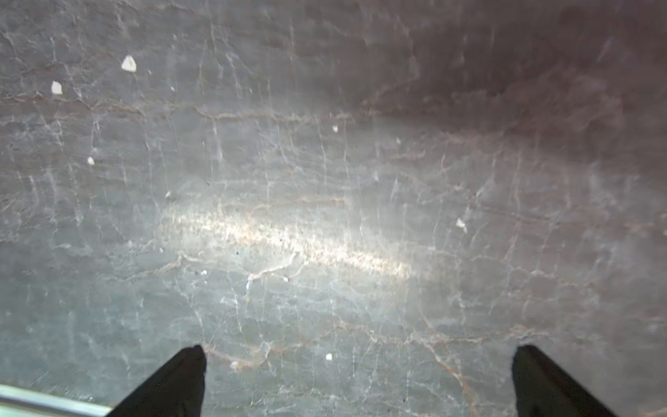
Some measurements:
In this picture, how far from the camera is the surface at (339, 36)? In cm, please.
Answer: 17.8cm
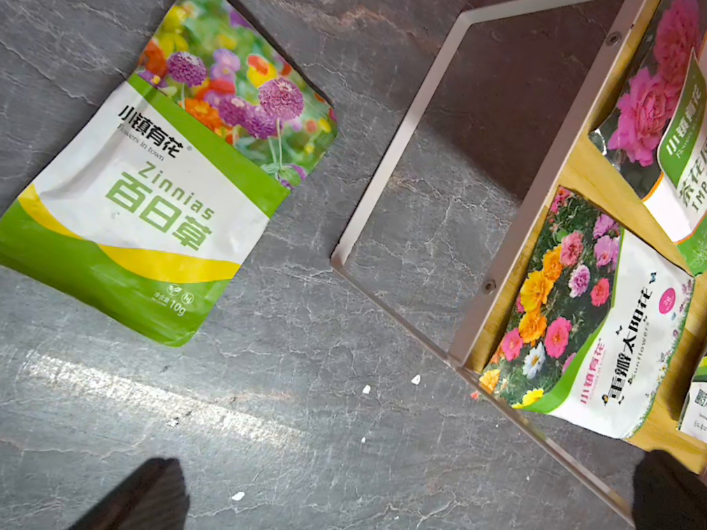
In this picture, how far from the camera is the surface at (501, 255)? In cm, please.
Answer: 21.5cm
